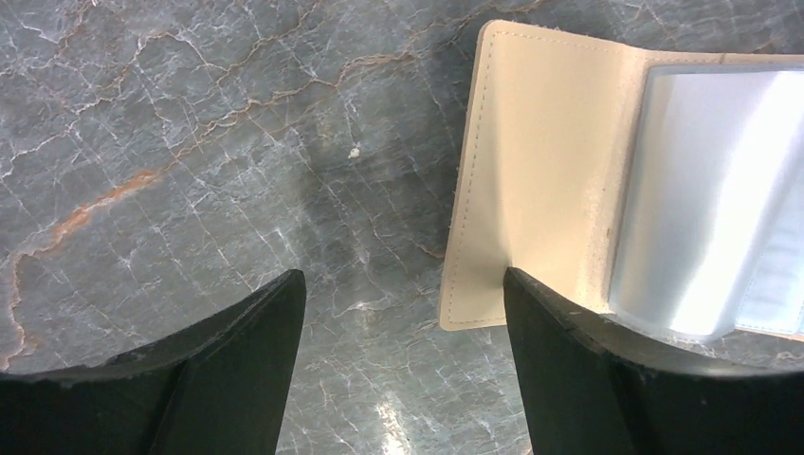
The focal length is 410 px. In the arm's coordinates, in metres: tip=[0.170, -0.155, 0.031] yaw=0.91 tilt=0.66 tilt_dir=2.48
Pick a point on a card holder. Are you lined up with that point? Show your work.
Card holder: at (531, 171)
Going straight down, the gripper lands at: (403, 261)
Error right in the picture ≈ 0.046 m
Error up in the picture ≈ 0.038 m
Picture right, in the arm's axes = (cos(yaw), sin(yaw)) = (cos(0.91), sin(0.91)) = (0.614, 0.790)
Picture up, in the arm's axes = (-sin(yaw), cos(yaw)) = (-0.790, 0.614)
Move = error right × picture right + error up × picture up = 0.046 × (0.614, 0.790) + 0.038 × (-0.790, 0.614) = (-0.002, 0.060) m
Goal = tip + move = (0.170, -0.155) + (-0.002, 0.060) = (0.168, -0.095) m
Distance to move = √((-0.002)² + 0.060²) = 0.060 m
Lined up (within 0.02 m)? 0.060 ≥ 0.02, so no
